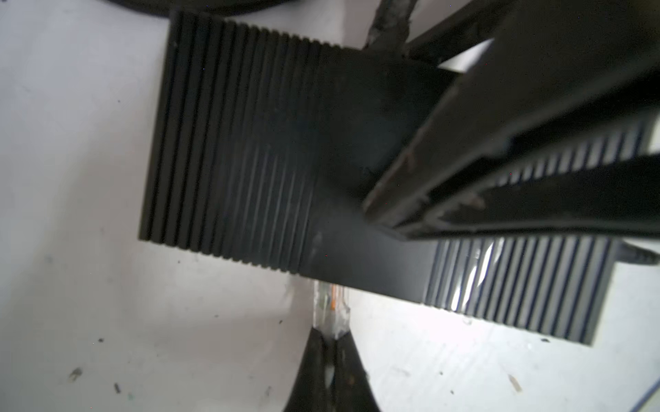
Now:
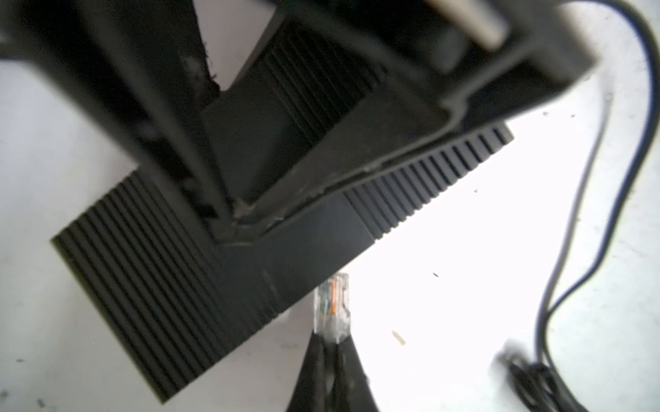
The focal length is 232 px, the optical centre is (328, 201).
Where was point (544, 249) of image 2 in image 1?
out of view
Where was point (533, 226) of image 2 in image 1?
out of view
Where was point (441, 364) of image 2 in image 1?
out of view
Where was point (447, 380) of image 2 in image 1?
out of view
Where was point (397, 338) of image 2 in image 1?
[513, 385]
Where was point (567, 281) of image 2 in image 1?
out of view
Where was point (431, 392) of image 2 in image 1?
out of view
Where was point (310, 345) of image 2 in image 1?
on the gripper
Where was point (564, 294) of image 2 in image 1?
out of view
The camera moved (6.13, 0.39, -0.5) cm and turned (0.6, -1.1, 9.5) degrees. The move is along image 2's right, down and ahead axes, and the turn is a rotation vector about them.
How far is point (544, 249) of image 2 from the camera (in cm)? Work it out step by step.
Same point in image 1: out of view, so can't triangulate
Depth ≈ 9.6 cm
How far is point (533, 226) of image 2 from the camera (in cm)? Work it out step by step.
Same point in image 1: out of view, so can't triangulate
Depth ≈ 9.6 cm
